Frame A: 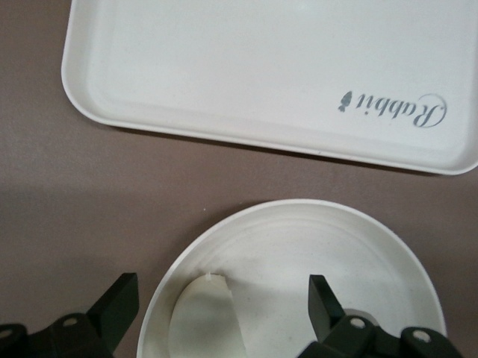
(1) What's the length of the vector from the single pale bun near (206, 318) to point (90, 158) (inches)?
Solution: around 5.0 inches
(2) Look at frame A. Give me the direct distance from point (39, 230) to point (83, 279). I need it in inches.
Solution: around 1.7 inches
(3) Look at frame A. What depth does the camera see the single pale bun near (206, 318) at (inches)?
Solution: around 6.3 inches
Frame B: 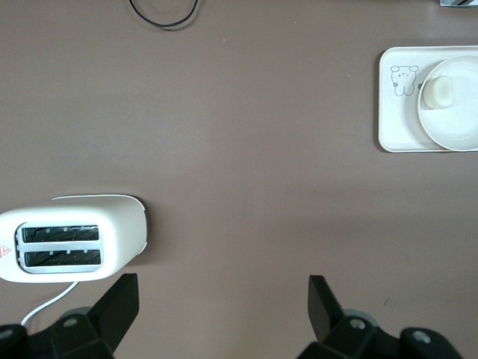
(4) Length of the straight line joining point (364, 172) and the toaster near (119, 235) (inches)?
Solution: around 20.3 inches
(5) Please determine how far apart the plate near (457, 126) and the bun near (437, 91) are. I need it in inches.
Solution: around 4.3 inches
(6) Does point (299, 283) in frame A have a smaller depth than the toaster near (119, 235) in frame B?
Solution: yes
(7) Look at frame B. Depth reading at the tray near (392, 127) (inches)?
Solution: around 24.7 inches
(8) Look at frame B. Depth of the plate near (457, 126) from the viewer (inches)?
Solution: around 24.8 inches
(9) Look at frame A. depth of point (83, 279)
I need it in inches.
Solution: around 7.5 inches
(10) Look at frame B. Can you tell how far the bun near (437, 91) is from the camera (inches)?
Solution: around 22.9 inches
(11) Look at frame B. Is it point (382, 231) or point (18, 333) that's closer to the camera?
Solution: point (18, 333)
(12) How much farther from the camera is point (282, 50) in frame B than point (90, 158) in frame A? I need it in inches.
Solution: 16.8 inches
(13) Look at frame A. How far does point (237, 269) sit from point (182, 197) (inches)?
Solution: around 2.4 inches
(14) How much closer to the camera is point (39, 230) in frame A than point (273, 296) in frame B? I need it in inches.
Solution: 18.4 inches
